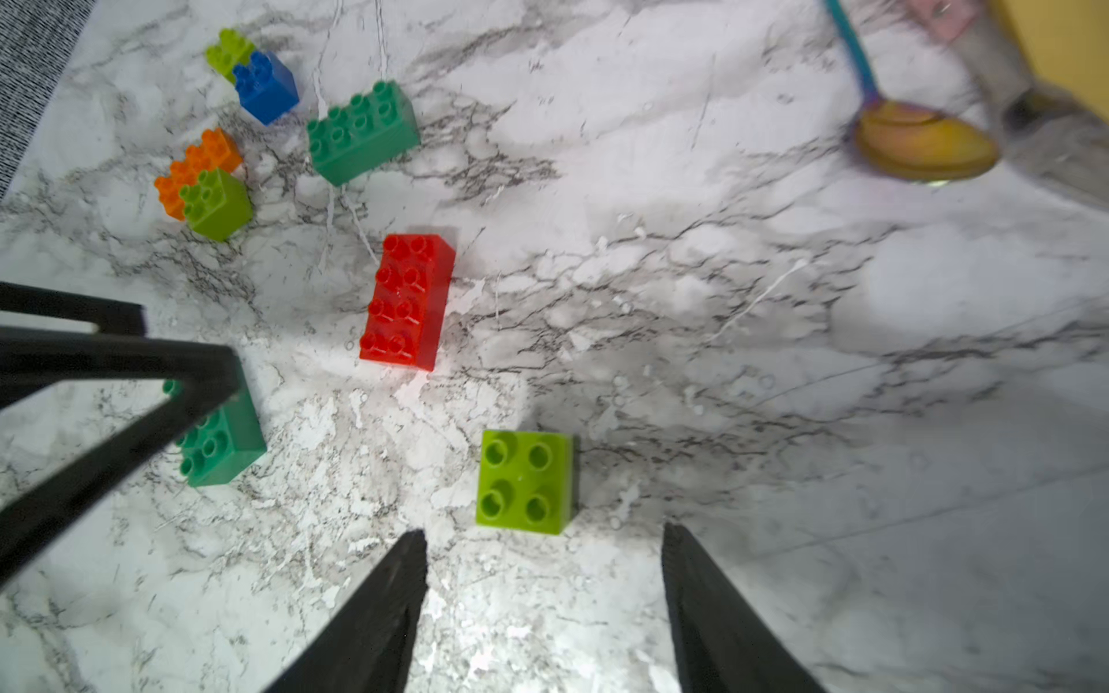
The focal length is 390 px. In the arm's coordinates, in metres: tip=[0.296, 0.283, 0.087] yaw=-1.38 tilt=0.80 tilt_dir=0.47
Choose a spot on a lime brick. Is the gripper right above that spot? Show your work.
Lime brick: at (524, 479)
Where the gripper would land: (592, 516)
Gap right in the picture ≈ -0.017 m
Gap up in the picture ≈ 0.016 m
Picture right, in the arm's axes = (cos(yaw), sin(yaw)) = (cos(-1.38), sin(-1.38)) = (0.190, -0.982)
Picture up, in the arm's axes = (-sin(yaw), cos(yaw)) = (0.982, 0.190)
Move = gap right × picture right + gap up × picture up = -0.017 × (0.190, -0.982) + 0.016 × (0.982, 0.190) = (0.012, 0.020) m
New position = tip + move = (0.296, 0.283) + (0.012, 0.020) = (0.308, 0.303) m
Length of the move = √(0.012² + 0.020²) = 0.023 m
Lined up (within 0.02 m)? 0.023 ≥ 0.02, so no
